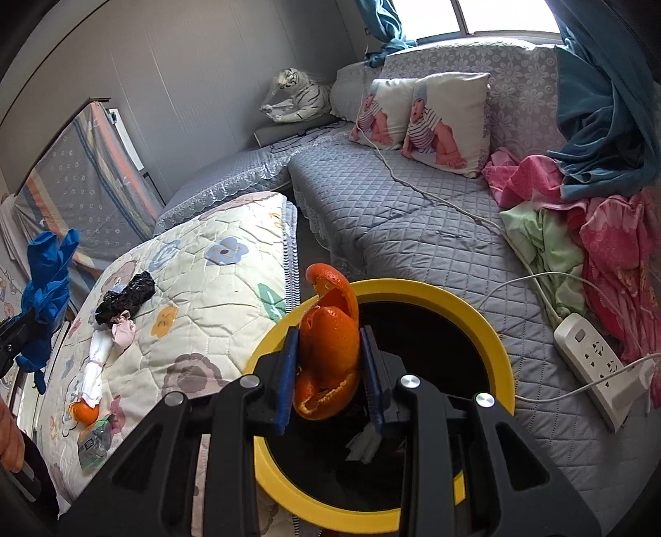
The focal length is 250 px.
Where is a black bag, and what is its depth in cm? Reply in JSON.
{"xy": [126, 298], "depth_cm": 32.9}
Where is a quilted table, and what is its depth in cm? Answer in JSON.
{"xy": [207, 289], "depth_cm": 33.4}
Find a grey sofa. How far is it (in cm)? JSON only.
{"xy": [393, 207], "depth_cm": 61.5}
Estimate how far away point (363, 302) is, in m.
0.303
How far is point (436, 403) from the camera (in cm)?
6.5
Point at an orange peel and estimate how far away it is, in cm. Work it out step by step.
Pixel: (331, 339)
Edge pixels: (299, 340), (360, 345)
Span in pixels = √((360 - 299)² + (345 - 340)²) = 61 px
Real span ≈ 2.7 cm
Distance = focal length × real span / span in pixels = 250 × 2.7 / 61 = 11.1 cm
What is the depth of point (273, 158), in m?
1.410
